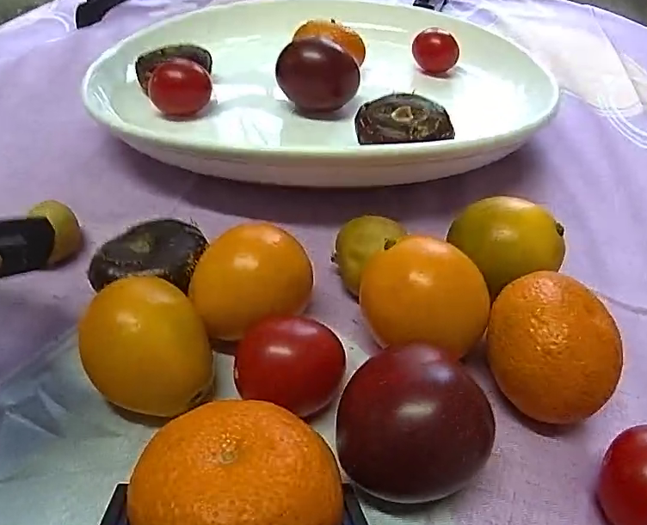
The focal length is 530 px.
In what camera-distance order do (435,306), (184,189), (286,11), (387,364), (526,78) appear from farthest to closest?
(286,11) → (526,78) → (184,189) → (435,306) → (387,364)

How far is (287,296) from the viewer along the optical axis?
15.1 centimetres

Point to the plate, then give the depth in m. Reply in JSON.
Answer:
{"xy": [491, 145], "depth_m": 0.196}

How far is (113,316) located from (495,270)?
11.6 centimetres

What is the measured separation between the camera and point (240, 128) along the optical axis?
10.26 inches

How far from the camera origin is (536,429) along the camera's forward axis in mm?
143

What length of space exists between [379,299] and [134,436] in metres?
0.080

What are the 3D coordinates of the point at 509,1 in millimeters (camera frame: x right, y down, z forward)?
(198, -275, 478)

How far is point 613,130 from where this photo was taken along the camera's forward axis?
28.8cm

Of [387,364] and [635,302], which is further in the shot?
[635,302]

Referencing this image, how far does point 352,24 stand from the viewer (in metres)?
0.362

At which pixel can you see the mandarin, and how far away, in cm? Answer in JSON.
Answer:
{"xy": [235, 503], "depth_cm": 8.5}

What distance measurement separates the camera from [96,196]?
0.749ft

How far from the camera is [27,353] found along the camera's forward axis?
161mm

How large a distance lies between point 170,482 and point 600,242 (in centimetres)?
20.0

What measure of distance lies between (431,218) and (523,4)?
15.50 inches

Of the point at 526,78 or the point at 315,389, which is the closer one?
the point at 315,389

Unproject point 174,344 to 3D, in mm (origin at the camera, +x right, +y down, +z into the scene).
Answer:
(-39, 21, 133)

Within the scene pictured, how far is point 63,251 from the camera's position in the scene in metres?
0.192
